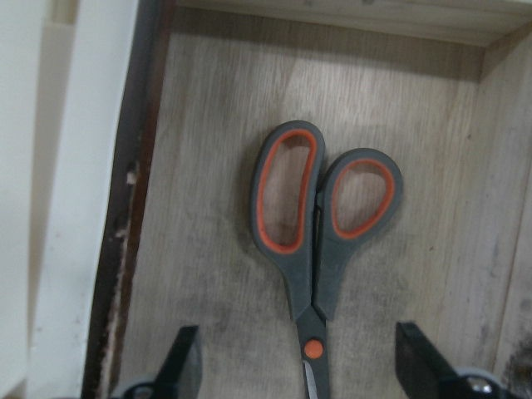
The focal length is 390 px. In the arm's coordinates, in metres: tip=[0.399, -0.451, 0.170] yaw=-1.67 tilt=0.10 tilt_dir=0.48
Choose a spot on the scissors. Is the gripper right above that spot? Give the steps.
Scissors: pixel (311, 262)
Going straight down, the gripper lands at: (295, 308)
Offset right in the image ≈ 0.009 m
Offset up in the image ≈ 0.024 m
Image right, in the arm's axes = (cos(yaw), sin(yaw)) = (cos(-1.67), sin(-1.67)) = (-0.099, -0.995)
Image up, in the arm's axes = (-sin(yaw), cos(yaw)) = (0.995, -0.099)
Move = offset right × image right + offset up × image up = 0.009 × (-0.099, -0.995) + 0.024 × (0.995, -0.099) = (0.023, -0.011) m
Goal = tip + move = (0.399, -0.451) + (0.023, -0.011) = (0.422, -0.462) m
Length of the move = √(0.023² + (-0.011)²) = 0.025 m
Lined up (within 0.02 m)? 0.025 ≥ 0.02, so no
